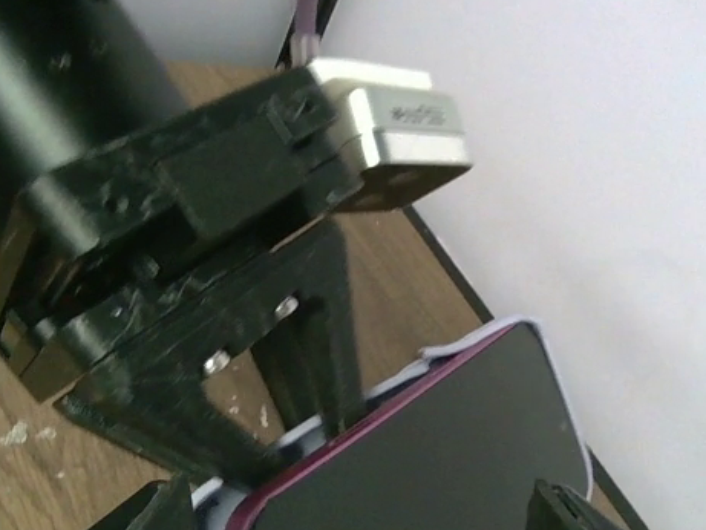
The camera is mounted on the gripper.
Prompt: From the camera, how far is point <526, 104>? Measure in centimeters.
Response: 52 cm

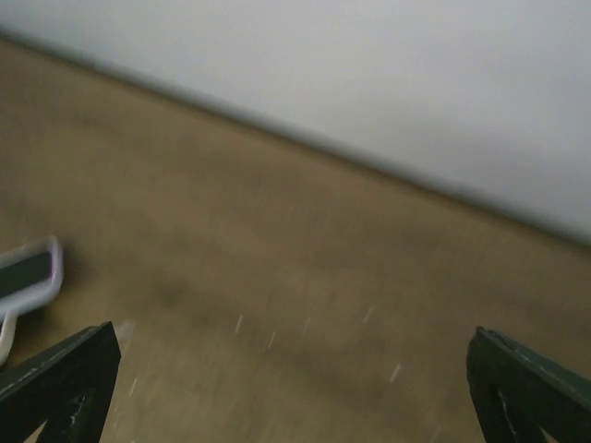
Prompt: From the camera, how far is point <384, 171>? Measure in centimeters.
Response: 47 cm

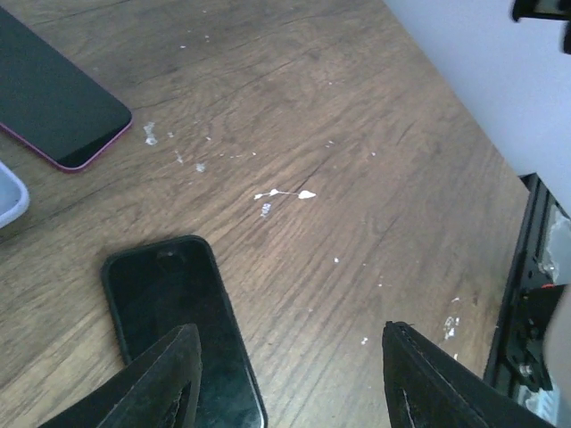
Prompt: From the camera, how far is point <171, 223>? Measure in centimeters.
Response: 27 cm

